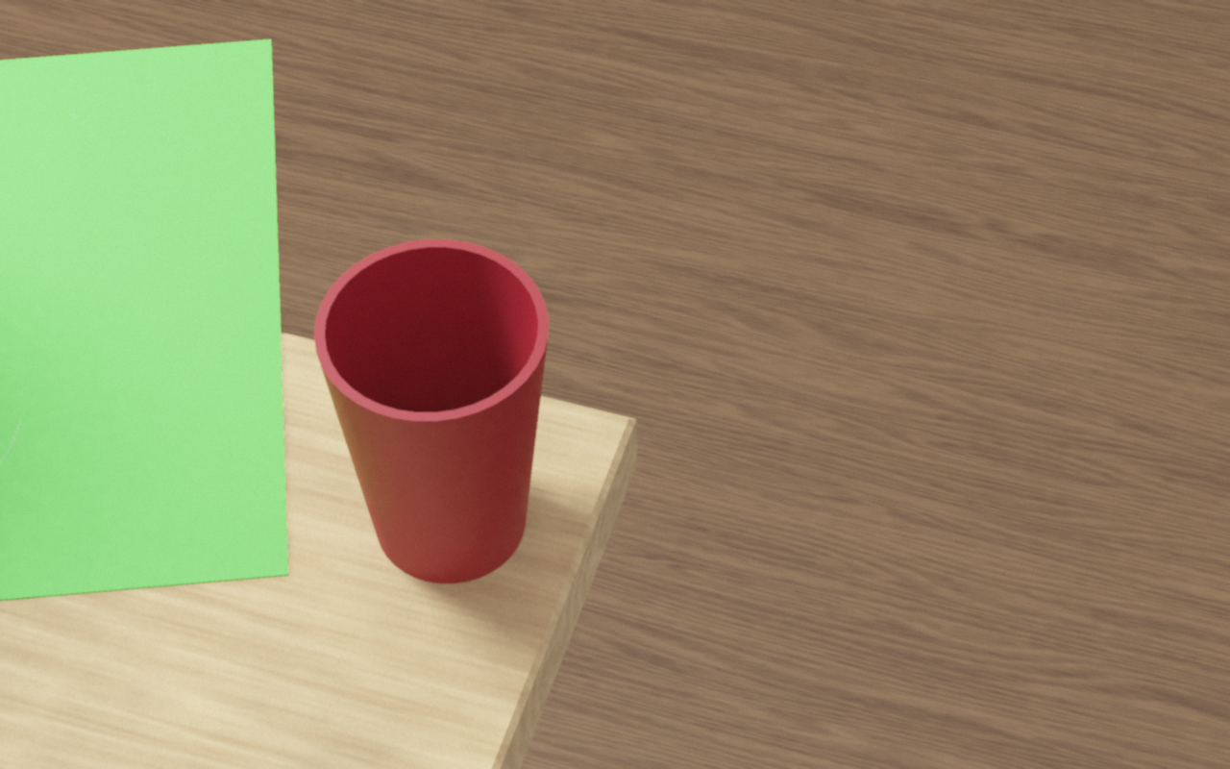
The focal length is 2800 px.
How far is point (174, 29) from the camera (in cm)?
190.5
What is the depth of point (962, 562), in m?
1.63
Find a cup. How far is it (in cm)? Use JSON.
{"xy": [438, 359], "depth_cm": 85.0}
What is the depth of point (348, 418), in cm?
79.6
